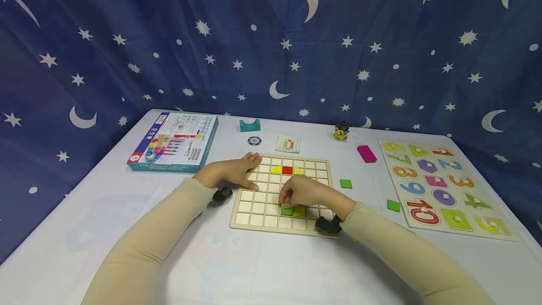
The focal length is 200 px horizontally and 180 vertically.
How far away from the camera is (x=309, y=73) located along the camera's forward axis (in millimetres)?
550

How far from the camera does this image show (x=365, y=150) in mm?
583

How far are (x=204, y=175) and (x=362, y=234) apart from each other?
0.953 feet

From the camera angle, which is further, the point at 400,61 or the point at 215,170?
the point at 400,61

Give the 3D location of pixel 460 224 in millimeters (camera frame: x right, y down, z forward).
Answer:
(409, 171, 437)

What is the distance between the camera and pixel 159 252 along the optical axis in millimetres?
303

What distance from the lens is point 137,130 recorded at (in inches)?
23.30

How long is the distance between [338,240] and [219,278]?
0.231 meters

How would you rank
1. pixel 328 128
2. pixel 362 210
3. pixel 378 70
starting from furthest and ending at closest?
pixel 328 128 > pixel 378 70 > pixel 362 210

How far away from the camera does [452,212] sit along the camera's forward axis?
1.502ft

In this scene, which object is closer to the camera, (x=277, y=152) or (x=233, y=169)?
(x=233, y=169)

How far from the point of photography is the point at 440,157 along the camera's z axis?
1.928ft

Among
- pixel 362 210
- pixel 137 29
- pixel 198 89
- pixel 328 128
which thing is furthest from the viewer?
pixel 328 128

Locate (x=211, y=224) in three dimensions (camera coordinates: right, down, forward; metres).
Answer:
(-0.120, 0.159, 0.407)

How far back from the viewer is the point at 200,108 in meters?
0.650

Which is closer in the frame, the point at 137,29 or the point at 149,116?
the point at 137,29

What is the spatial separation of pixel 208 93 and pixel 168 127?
0.527ft

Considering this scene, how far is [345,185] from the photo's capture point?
49.8 centimetres

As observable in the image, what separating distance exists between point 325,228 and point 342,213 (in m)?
0.063

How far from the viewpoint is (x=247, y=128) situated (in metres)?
0.618

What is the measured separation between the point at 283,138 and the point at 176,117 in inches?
12.70

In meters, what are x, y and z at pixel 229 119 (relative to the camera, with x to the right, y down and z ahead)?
(-0.135, -0.119, 0.662)

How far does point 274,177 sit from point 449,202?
1.363 ft
